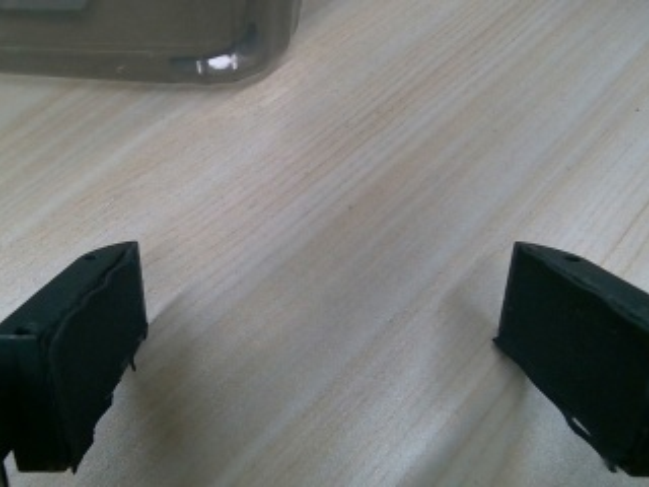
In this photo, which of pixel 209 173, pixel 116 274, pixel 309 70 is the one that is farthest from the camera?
pixel 309 70

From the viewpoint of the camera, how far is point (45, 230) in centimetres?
10.9

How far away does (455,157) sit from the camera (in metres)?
0.130

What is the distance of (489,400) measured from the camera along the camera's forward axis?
0.099 metres

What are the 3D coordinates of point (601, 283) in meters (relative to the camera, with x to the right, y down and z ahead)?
(0.045, 0.006, 0.076)

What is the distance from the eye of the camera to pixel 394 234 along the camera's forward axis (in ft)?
0.383

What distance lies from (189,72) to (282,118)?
3.6cm

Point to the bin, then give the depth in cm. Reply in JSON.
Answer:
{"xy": [159, 39], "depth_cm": 14.3}

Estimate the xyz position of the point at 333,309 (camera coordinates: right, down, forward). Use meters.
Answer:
(0.002, 0.016, 0.106)

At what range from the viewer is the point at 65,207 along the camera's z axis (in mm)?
113

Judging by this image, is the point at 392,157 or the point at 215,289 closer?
the point at 215,289

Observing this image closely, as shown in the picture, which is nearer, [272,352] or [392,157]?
[272,352]

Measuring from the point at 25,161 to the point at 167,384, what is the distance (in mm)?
79

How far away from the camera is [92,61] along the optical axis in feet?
0.450

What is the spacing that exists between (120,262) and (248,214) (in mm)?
44

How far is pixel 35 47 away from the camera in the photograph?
139 millimetres

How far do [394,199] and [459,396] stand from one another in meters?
0.052

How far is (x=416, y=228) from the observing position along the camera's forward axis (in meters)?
0.118
